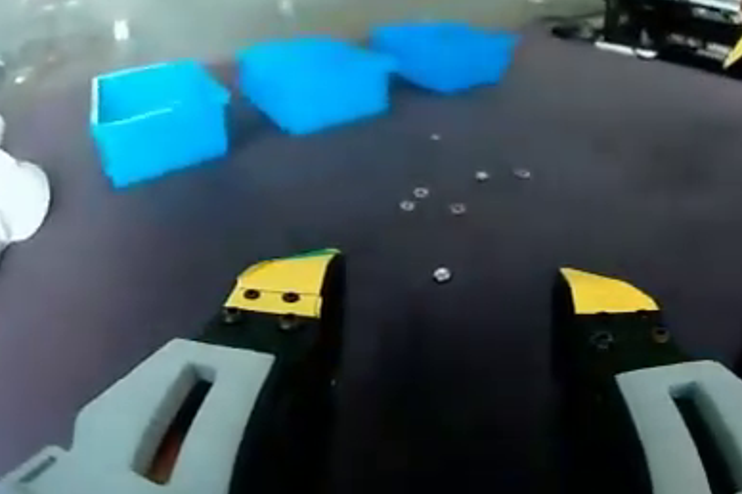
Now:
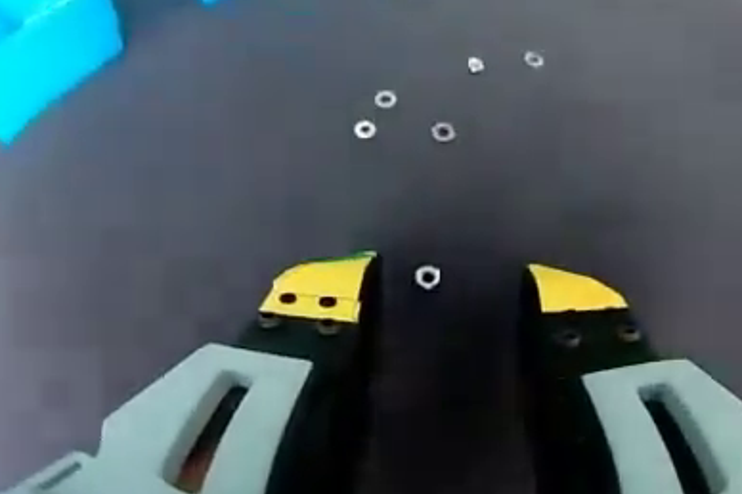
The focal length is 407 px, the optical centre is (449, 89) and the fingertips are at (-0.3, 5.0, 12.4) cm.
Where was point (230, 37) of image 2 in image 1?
[306, 157]
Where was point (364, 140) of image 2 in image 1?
[406, 212]
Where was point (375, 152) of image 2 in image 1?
[411, 222]
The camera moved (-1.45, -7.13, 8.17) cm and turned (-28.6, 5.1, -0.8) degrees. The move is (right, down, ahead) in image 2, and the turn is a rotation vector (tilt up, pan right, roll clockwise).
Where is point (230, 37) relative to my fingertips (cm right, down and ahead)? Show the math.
In image 1: (306, 157)
Lens distortion: too large to triangulate
Estimated depth ≈ 20.7 cm
Right of the camera ≈ -12.5 cm
Down from the camera ≈ -3.0 cm
From the fingertips = (right, down, depth) - fingertips = (-12.5, -3.0, 20.7) - (-0.3, 5.0, 12.4) = (-12.2, -8.0, 8.3) cm
If I closed now, would that point be between the fingertips? no
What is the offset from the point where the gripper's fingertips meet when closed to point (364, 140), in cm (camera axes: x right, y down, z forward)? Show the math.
In image 1: (406, 212)
Lens distortion: small
Corrected for the turn = (406, 212) rotated by (28.6, -5.1, 0.8) degrees = (369, 3)
Parallax in y = 3 - 140 = -137 px
Pixels from centre = 3 - 89 = -86 px
Depth = (focal length * move down - pixels from centre * move ahead) / parallax = (407 * (-7.13) - (-86) * 8.17) / (-137) = (-2901.91 - (-702.62)) / (-137) = -2199.29 / (-137) = 16.1 cm
Right of the camera = (x - centre x) * depth / focal length = (364 - 449) * 16.1 / 407 = -3.4 cm
Down from the camera = (y - centre y) * depth / focal length = (140 - 89) * 16.1 / 407 = 2.0 cm
From the fingertips = (right, down, depth) - fingertips = (-3.4, 2.0, 16.1) - (-0.3, 5.0, 12.4) = (-3.1, -3.0, 3.7) cm
If I closed now, would that point be between the fingertips? no
